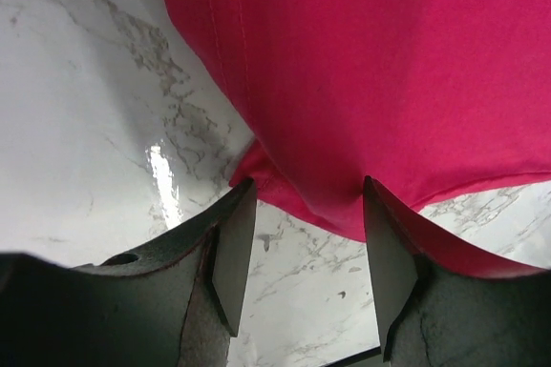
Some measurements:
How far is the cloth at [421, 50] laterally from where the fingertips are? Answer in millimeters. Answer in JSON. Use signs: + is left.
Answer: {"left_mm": -42}
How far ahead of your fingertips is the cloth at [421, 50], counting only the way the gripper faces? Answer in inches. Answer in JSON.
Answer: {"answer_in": 1.2}
